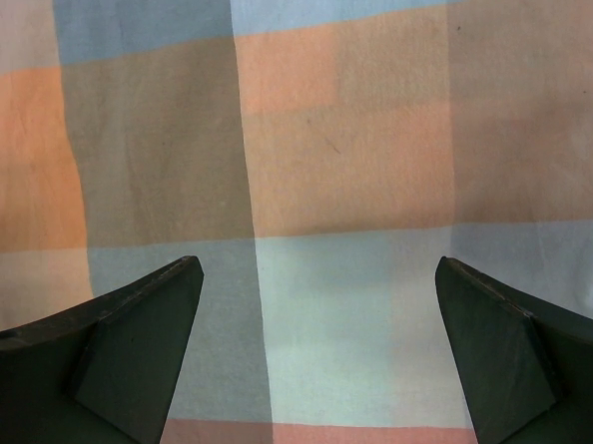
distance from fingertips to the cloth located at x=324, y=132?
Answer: 7.8 centimeters.
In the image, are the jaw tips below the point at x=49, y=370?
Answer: No.
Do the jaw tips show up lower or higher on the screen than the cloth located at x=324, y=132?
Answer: Lower.
